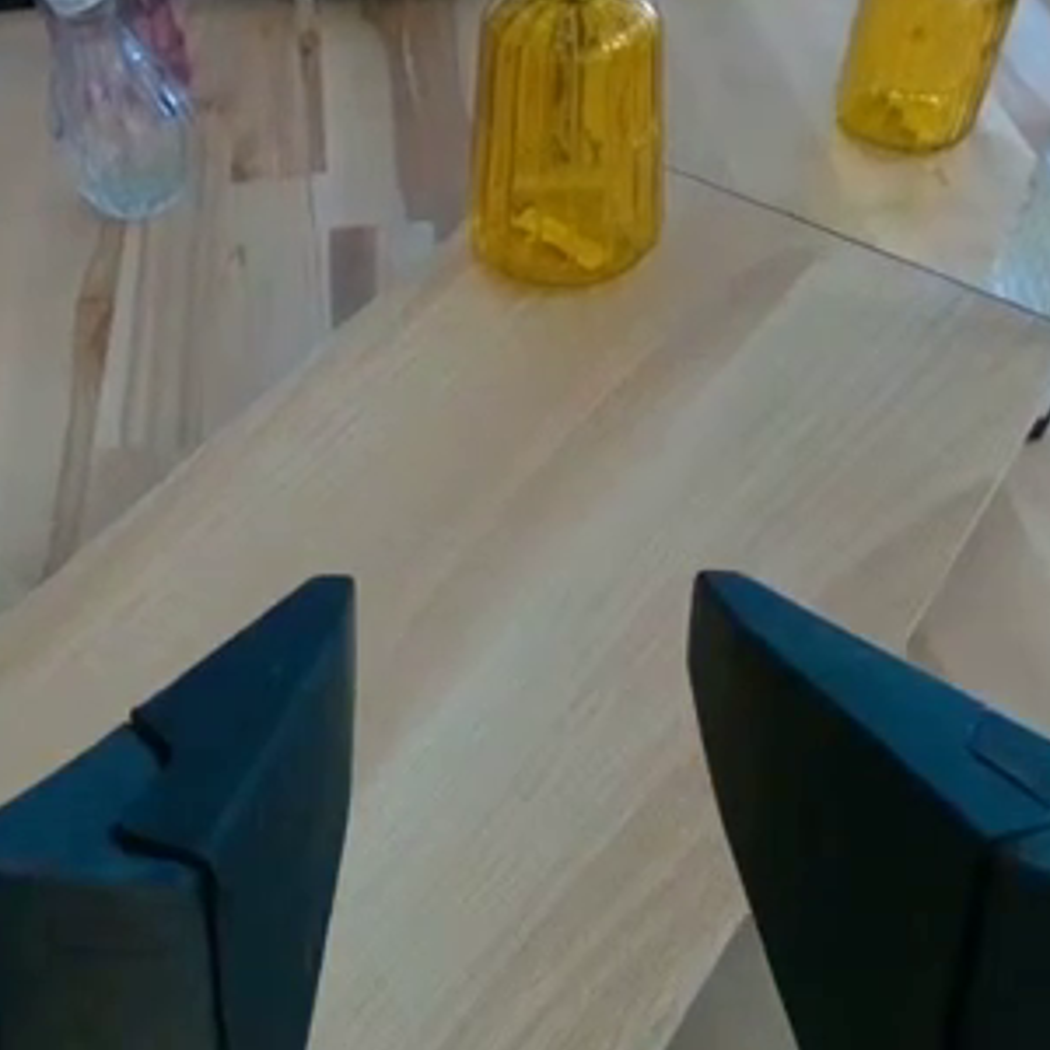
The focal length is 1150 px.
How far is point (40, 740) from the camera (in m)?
0.29
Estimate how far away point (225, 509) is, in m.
0.33
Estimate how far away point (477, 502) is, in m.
0.33
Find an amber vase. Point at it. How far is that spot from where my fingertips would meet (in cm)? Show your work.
Where the fingertips would meet: at (535, 621), depth ≈ 10.9 cm
Amber vase: at (568, 194), depth ≈ 36.3 cm
Ahead = object depth - fingertip depth = 36.3 - 10.9 = 25.4 cm
Right of the fingertips ≈ 3.5 cm
Down from the fingertips ≈ -9.2 cm
Distance = √(ahead² + right² + down²) = √(25.4² + 3.5² + (-9.2)²) = 27.2 cm
